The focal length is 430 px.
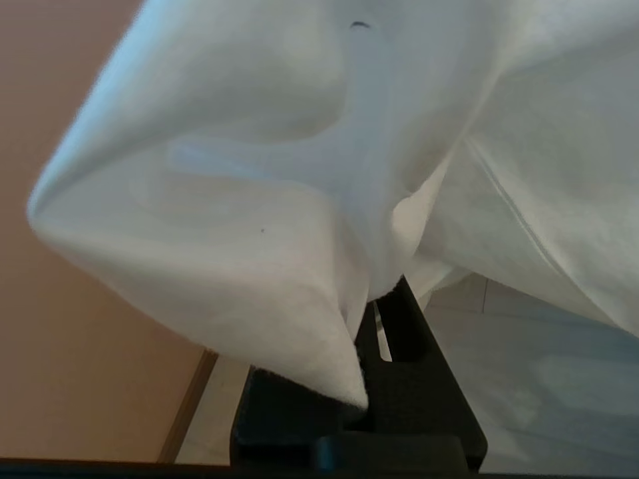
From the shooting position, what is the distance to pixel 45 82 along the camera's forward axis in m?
0.64

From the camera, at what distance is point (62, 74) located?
658 millimetres

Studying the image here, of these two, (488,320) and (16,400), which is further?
(488,320)

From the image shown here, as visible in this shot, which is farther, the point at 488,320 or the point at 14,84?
the point at 488,320

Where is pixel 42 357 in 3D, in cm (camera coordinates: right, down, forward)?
(-42.5, 18.3, 64.9)

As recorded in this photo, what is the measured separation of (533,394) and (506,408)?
4.7 centimetres

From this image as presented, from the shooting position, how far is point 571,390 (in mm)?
696

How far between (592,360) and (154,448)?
80.6cm

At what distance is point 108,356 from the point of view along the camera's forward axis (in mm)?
749

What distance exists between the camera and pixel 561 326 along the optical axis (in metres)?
0.75

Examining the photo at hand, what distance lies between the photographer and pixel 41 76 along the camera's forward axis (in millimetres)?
631

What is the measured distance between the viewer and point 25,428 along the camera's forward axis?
0.63 metres

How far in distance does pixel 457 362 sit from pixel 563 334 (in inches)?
6.98

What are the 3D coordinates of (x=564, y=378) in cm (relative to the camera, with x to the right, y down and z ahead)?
(39.3, 22.2, 70.8)

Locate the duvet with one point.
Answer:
(239,219)

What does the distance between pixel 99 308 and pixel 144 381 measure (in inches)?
7.22

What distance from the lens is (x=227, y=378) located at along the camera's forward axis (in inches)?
37.46
